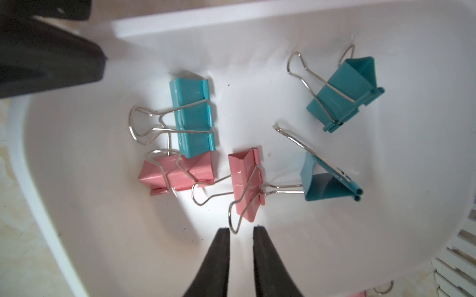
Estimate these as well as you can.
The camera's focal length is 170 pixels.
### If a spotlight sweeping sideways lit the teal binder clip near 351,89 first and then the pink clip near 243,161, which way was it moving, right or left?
left

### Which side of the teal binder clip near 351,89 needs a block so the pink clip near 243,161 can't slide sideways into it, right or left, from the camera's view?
left

